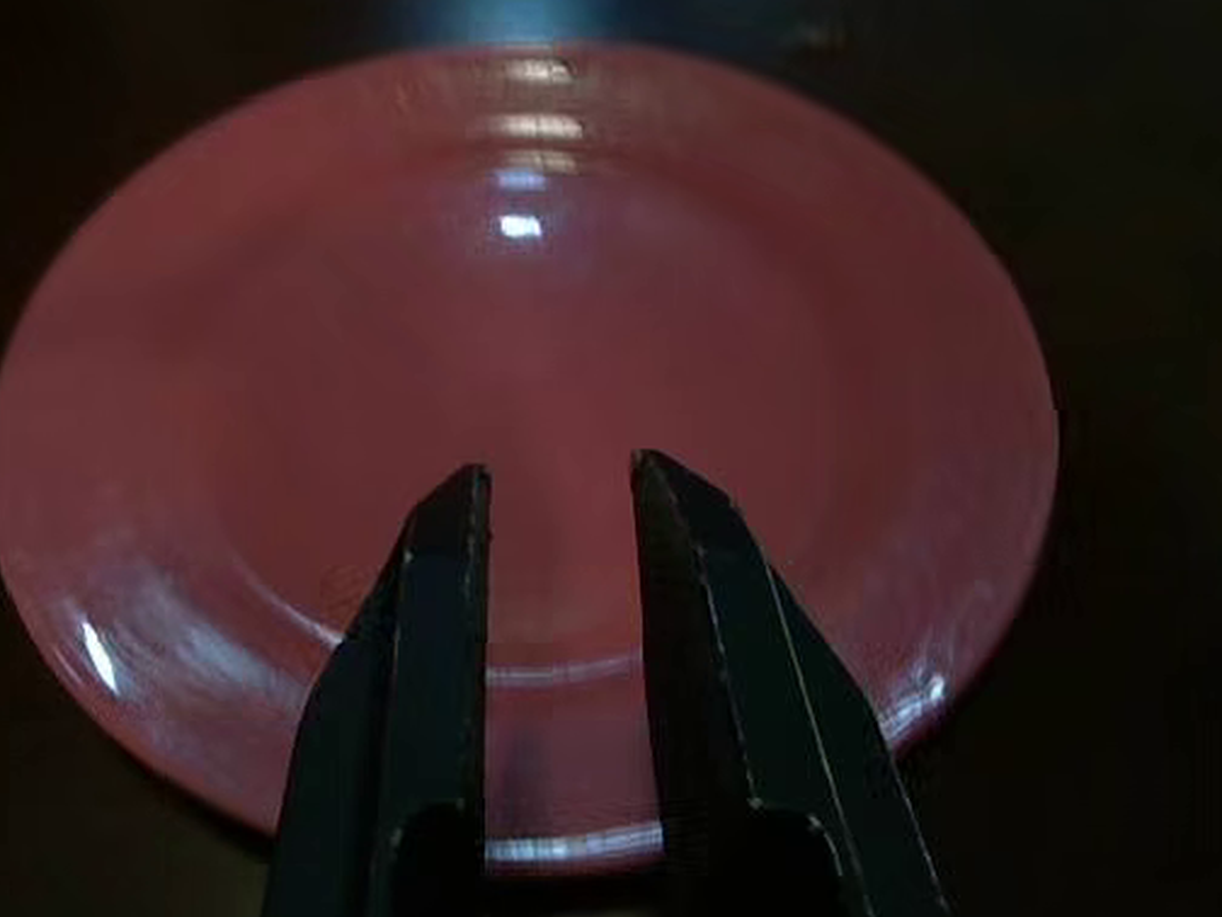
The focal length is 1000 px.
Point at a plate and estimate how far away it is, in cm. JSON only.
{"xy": [541, 263], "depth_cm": 23.8}
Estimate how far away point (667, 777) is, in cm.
8.7
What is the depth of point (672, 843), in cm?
8.5
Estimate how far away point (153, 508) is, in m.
0.189
